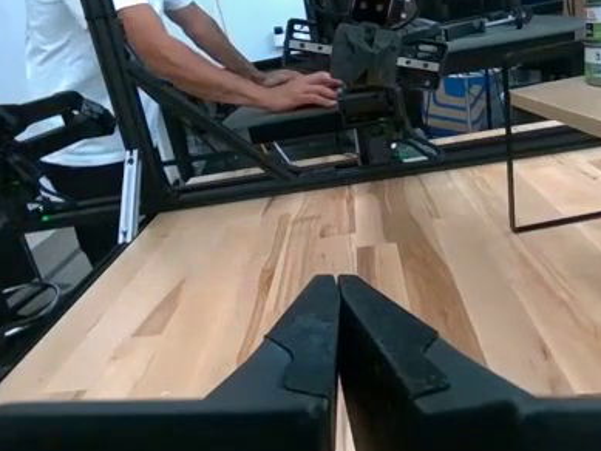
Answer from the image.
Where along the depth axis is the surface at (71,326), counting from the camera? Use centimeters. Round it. About 51 cm
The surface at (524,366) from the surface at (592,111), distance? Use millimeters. About 185 mm
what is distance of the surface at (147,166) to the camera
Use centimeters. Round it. About 77 cm
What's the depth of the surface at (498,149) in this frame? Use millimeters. About 757 mm
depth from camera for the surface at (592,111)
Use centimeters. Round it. About 35 cm
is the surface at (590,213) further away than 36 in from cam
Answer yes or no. No
